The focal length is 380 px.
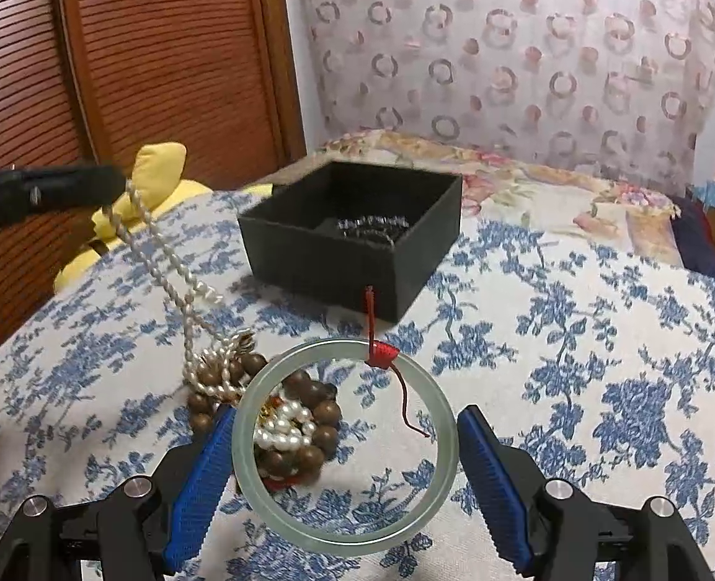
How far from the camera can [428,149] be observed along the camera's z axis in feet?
4.375

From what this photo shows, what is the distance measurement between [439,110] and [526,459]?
7.050ft

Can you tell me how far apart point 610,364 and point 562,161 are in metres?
1.976

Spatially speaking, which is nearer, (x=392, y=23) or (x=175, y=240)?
(x=175, y=240)

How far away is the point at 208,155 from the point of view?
3.507ft

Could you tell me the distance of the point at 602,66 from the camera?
1.356 meters

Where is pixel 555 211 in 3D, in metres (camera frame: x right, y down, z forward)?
(0.561, -0.232, 0.966)

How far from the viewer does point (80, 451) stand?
0.177 m

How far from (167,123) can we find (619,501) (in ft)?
3.773

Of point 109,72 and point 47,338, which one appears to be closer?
point 47,338

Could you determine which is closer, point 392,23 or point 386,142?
point 386,142

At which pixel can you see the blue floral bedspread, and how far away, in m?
(599, 394), 0.181 m

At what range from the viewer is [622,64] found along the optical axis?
1291 mm

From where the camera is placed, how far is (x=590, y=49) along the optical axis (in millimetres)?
1339

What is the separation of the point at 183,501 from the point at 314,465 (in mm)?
97

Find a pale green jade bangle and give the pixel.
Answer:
[345,443]

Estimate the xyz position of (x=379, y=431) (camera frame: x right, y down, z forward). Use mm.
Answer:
(12, 71, 183)

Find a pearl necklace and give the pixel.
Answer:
(188, 340)

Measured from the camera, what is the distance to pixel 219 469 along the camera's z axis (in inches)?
3.64

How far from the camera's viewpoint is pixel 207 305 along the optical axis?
28.1 cm

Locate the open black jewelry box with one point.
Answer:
(351,232)
